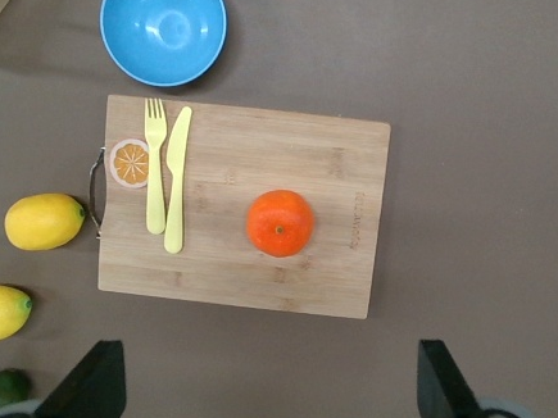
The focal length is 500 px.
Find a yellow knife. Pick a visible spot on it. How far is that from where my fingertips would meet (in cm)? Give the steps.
Where the fingertips would meet: pixel (273, 351), depth ≈ 16.4 cm
Yellow knife: pixel (176, 154), depth ≈ 57.4 cm
Ahead = object depth - fingertip depth = 57.4 - 16.4 = 41.0 cm
Right of the fingertips ≈ -13.7 cm
Down from the fingertips ≈ -7.2 cm
Straight-line distance = √(ahead² + right² + down²) = √(41.0² + (-13.7)² + (-7.2)²) = 43.8 cm
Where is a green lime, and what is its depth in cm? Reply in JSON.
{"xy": [5, 387], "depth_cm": 57.8}
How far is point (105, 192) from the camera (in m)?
0.59
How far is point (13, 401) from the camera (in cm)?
57.9
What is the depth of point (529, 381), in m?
0.61
